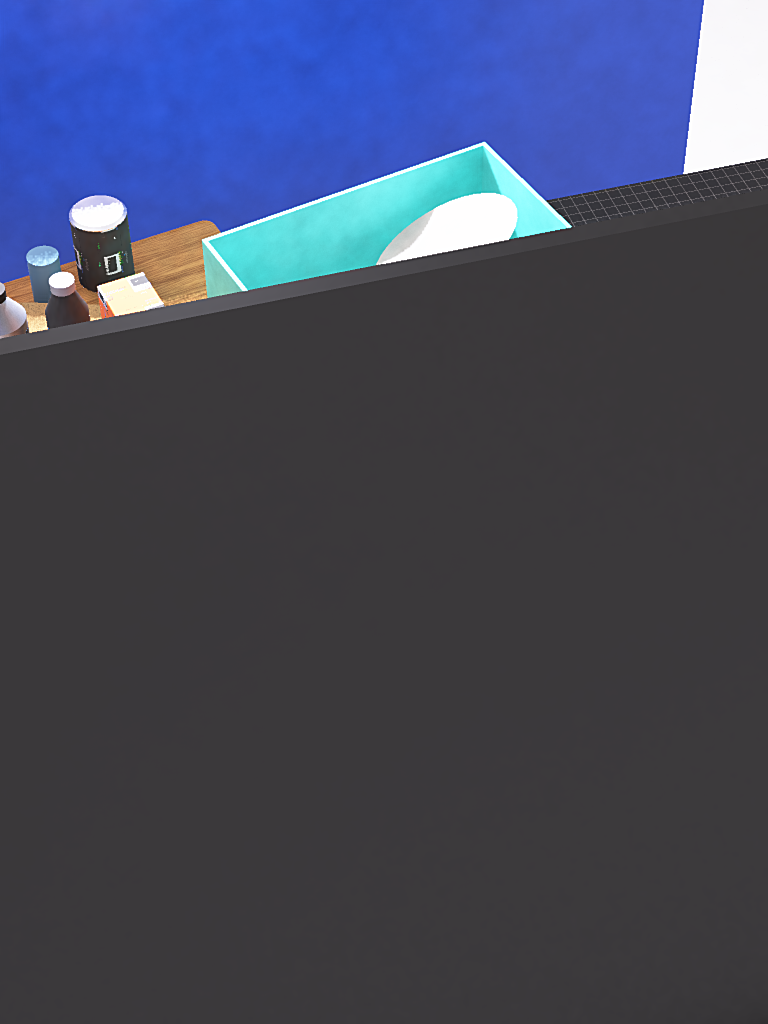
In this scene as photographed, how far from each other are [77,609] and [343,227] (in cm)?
82.6

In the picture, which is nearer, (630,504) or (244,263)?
(630,504)

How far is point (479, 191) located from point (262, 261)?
316 millimetres

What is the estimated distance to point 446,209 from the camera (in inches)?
97.03

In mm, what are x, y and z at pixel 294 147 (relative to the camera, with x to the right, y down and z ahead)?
(-133, -541, 2912)

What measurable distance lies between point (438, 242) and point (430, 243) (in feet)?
0.038

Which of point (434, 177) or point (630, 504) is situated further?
point (434, 177)

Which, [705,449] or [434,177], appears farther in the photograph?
[434,177]

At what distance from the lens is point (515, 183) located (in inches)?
96.79

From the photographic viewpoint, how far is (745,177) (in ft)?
8.966

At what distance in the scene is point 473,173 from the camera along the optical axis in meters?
2.523

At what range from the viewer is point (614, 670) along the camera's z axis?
6.967ft

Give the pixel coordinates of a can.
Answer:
(101, 241)

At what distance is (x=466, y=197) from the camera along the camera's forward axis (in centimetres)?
245.5

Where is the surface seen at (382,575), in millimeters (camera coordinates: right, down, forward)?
(-1, 62, 1905)

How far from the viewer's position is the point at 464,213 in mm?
2449

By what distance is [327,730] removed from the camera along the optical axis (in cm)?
205.1

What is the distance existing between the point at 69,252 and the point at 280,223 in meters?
0.620
